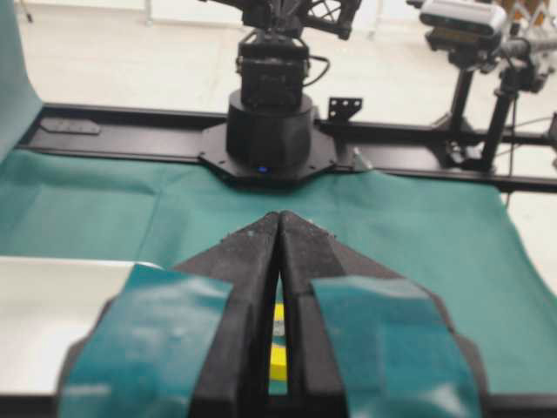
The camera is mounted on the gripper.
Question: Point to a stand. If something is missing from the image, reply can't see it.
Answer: (461, 97)

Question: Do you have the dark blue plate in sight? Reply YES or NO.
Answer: NO

